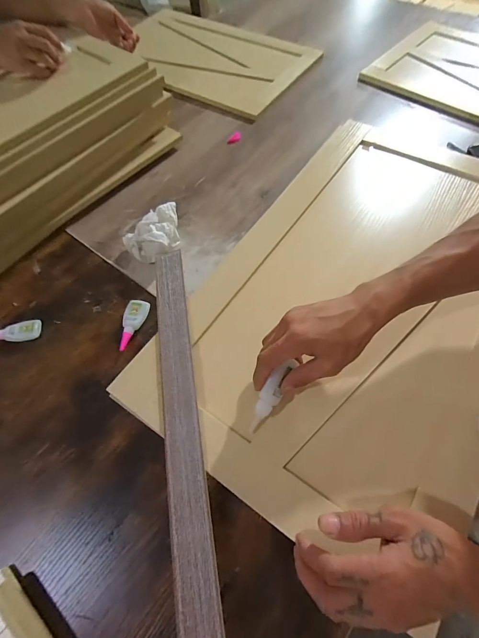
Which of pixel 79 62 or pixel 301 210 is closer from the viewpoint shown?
pixel 301 210

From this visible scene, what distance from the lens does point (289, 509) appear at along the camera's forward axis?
31.5 cm

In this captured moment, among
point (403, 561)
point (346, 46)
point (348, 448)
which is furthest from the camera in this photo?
point (346, 46)

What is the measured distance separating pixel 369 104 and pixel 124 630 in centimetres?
118.0

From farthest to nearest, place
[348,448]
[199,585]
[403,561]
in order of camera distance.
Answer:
1. [348,448]
2. [199,585]
3. [403,561]

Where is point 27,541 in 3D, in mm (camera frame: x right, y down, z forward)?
(-279, 292, 420)

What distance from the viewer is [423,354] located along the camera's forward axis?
15.08 inches

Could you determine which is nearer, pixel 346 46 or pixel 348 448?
pixel 348 448

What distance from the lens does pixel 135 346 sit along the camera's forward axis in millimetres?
555

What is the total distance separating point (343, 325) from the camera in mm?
303

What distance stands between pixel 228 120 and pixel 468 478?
2.961ft

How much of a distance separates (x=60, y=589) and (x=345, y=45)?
1.63m

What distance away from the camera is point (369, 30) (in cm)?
115.9

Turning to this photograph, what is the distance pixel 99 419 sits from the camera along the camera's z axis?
49.0 cm

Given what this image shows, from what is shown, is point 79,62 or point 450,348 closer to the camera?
point 450,348

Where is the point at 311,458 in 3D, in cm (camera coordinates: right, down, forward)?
(7.6, 14.8, 33.9)

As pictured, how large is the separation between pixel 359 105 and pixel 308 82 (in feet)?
0.53

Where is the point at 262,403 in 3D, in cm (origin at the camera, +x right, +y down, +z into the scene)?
(2.5, 9.2, 34.4)

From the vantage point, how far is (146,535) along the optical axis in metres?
0.42

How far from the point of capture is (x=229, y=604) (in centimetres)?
38.0

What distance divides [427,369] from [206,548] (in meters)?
0.31

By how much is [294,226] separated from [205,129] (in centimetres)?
54.5

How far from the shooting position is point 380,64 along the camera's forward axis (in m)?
0.90
